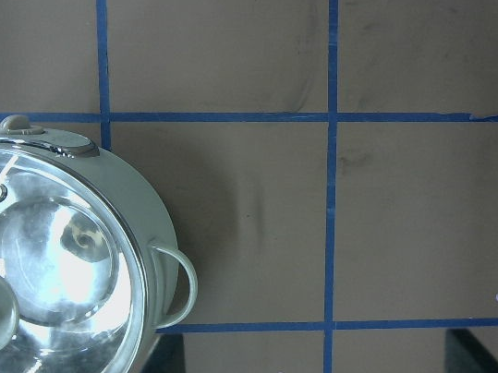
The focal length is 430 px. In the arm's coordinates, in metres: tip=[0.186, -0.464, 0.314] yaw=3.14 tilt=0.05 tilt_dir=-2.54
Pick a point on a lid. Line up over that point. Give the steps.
Lid: pixel (62, 279)
Going straight down, the gripper lands at: (280, 215)
Offset right in the image: about -0.219 m
Offset up in the image: about -0.050 m
Image right, in the arm's axes = (cos(yaw), sin(yaw)) = (cos(3.14), sin(3.14)) = (-1.000, 0.002)
Image up, in the arm's axes = (-sin(yaw), cos(yaw)) = (-0.002, -1.000)
Move = offset right * image right + offset up * image up = -0.219 * (-1.000, 0.002) + (-0.050) * (-0.002, -1.000) = (0.219, 0.050) m
Goal = tip + move = (0.186, -0.464) + (0.219, 0.050) = (0.405, -0.414) m
Length of the move = sqrt(0.219^2 + 0.050^2) = 0.225 m
Lined up before moving (within 0.02 m)? 0.225 >= 0.02, so no
